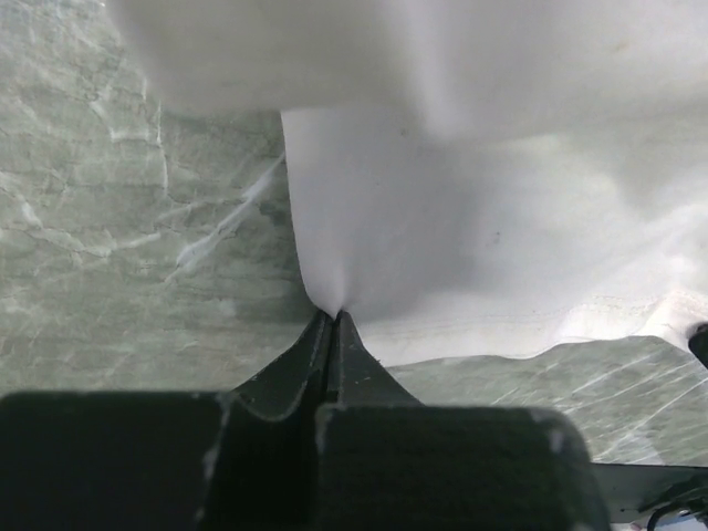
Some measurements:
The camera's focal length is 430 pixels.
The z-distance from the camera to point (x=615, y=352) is 20.1 cm.
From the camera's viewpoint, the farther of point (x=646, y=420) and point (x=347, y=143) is point (x=646, y=420).
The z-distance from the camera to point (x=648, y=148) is 11.7 cm.
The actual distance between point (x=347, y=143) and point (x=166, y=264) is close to 6.3 cm.
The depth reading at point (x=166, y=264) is 12.4 cm.
